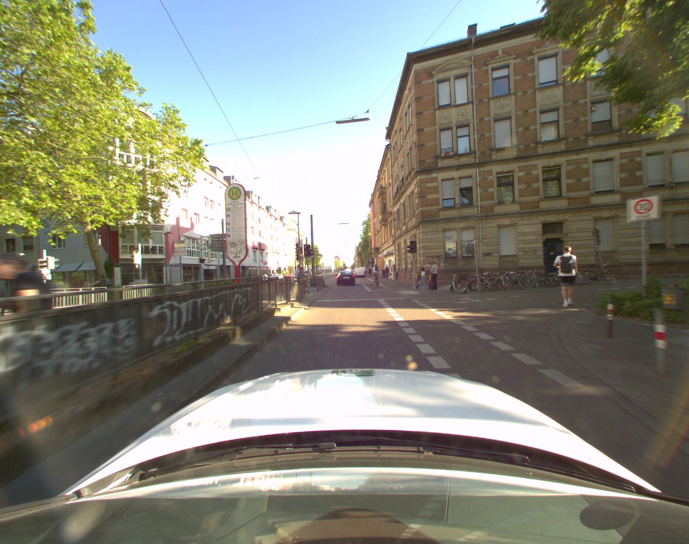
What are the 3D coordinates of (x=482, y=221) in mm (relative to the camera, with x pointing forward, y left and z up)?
(18499, -9723, 3546)

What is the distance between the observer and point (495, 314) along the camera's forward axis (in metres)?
7.73

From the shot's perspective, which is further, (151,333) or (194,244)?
(194,244)

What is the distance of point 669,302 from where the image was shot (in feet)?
18.5

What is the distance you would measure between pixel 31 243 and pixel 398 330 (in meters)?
41.0

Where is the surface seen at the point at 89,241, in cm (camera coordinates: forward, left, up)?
(2695, 2525, 295)

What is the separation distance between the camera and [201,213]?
3544cm

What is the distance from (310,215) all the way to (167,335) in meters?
21.2

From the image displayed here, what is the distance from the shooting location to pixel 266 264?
6135cm

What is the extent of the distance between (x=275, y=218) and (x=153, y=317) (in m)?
69.6

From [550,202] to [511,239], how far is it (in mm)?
3162

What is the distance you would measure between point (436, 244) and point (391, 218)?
14288mm

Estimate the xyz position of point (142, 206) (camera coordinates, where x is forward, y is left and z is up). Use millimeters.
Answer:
(21831, 16302, 5275)

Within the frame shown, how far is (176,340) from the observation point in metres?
3.82

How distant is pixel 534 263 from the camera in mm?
17580

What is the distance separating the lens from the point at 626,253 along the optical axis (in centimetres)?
1613

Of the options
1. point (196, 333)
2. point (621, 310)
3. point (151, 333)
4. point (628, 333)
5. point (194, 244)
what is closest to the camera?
point (151, 333)

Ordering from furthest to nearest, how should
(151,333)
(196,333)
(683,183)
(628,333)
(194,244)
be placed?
1. (194,244)
2. (683,183)
3. (628,333)
4. (196,333)
5. (151,333)

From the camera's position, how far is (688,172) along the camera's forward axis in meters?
15.3

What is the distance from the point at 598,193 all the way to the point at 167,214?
32573 mm

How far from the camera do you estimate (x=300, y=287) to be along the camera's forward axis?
1292 centimetres

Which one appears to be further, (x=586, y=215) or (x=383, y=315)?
(x=586, y=215)
